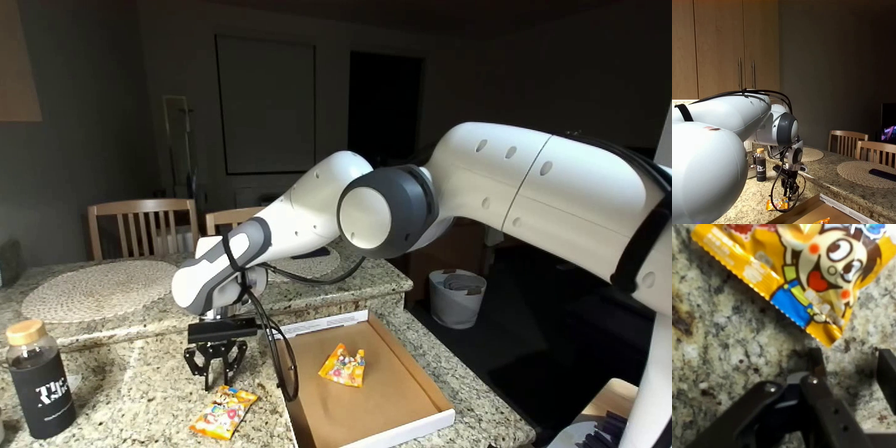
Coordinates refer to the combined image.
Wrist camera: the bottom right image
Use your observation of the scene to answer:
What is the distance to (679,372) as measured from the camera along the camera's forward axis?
0.167 m

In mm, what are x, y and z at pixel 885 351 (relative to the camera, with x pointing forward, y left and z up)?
(161, -58, -9)

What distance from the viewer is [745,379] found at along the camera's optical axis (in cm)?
17.0

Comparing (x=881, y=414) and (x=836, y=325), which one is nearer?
(x=836, y=325)

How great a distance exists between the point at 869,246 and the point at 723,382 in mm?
109

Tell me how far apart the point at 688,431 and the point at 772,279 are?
10.4 centimetres

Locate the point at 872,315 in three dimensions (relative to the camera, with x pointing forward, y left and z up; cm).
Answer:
(16.7, -5.3, 1.2)

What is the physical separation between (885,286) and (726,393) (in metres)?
0.113

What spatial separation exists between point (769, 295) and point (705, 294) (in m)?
0.039

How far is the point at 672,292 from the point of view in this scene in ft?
0.524

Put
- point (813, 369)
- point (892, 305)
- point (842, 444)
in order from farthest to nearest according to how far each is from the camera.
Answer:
point (892, 305)
point (813, 369)
point (842, 444)

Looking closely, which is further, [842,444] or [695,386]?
[695,386]

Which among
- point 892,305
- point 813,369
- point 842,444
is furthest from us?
point 892,305

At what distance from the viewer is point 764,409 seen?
0.351 ft

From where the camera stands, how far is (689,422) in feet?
0.567

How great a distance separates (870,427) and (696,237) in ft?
0.490

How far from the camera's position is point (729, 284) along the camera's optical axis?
0.160 meters

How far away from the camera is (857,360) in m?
0.172

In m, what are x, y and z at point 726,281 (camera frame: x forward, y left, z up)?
(0.160, 0.032, 0.030)

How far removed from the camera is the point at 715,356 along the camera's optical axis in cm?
16.7

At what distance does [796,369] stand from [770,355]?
0.018 meters

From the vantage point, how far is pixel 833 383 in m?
0.174

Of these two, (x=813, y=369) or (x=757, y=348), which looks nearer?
(x=813, y=369)
